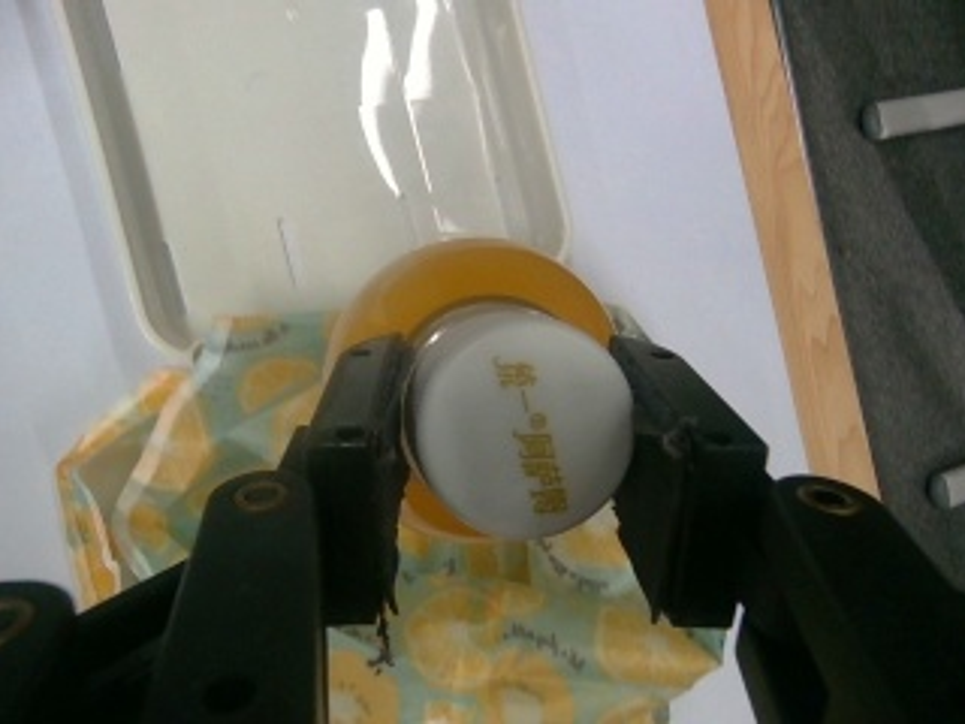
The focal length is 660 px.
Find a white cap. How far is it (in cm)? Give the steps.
Location: (517, 402)
Opposite edges: (520, 309), (520, 538)
Size in pixels = 538 - 309 = 229 px
True size ≈ 3.1 cm
Distance = focal length · true size / size in pixels = 660 · 3.1 / 229 = 8.9 cm
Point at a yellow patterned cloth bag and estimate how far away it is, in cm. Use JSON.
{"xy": [526, 641], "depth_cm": 27.8}
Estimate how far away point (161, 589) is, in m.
0.07
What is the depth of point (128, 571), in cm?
27.0
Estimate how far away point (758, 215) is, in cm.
42.8
